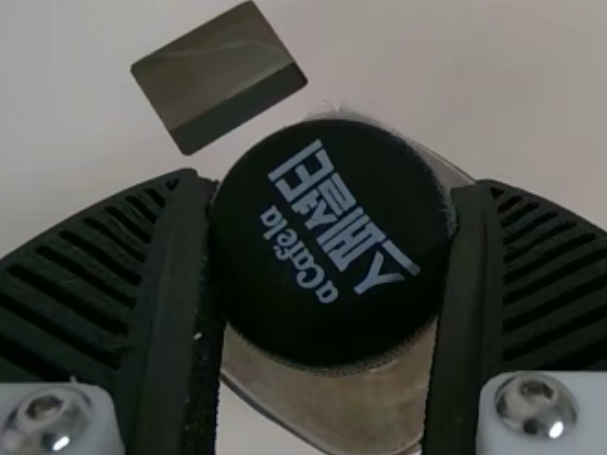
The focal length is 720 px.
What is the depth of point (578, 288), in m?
0.094
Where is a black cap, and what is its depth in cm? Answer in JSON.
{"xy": [331, 217], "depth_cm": 11.0}
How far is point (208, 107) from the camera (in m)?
0.305
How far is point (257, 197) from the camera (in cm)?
11.2
